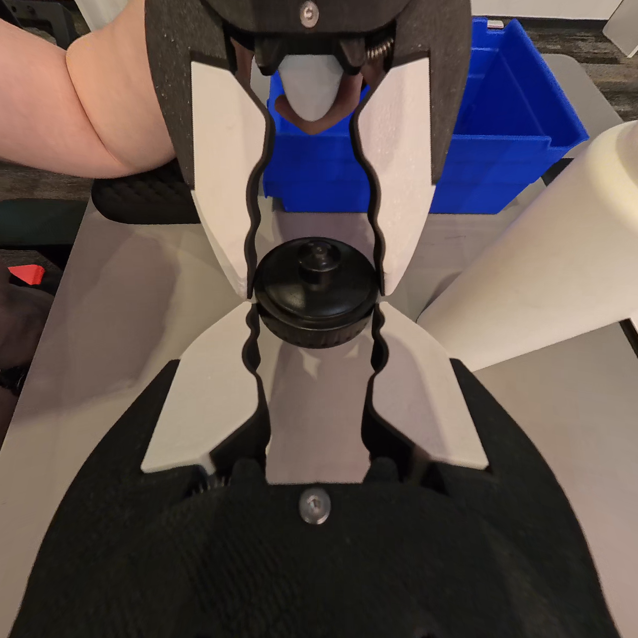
[INFO] depth of pixel <631, 84> (cm): 186.8
[INFO] pixel <535, 268> distance from pixel <204, 280> (cm): 27.2
[INFO] range to pixel <485, 192> (cm): 29.6
[INFO] depth reading for pixel <204, 280> (cm): 28.1
[INFO] pixel <166, 406> to pixel <192, 500> dist (cm): 3.2
[INFO] lens-to-pixel <166, 406> distance (cm): 7.5
[INFO] pixel <238, 521> / pixel <485, 192> distance (cm): 36.3
